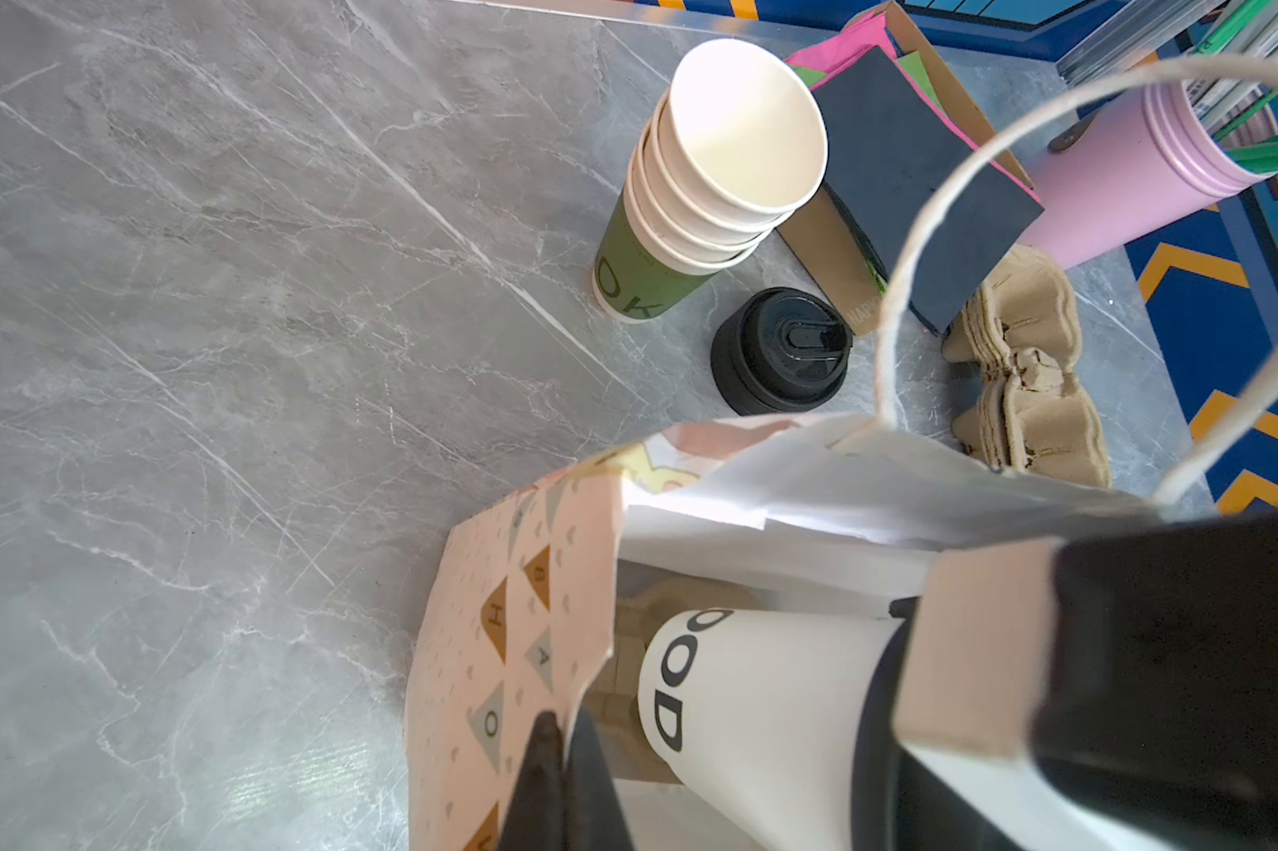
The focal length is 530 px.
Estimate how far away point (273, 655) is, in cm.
30.3
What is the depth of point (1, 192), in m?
0.314
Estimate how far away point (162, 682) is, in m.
0.287
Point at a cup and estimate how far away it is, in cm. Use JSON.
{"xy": [738, 124], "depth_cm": 27.3}
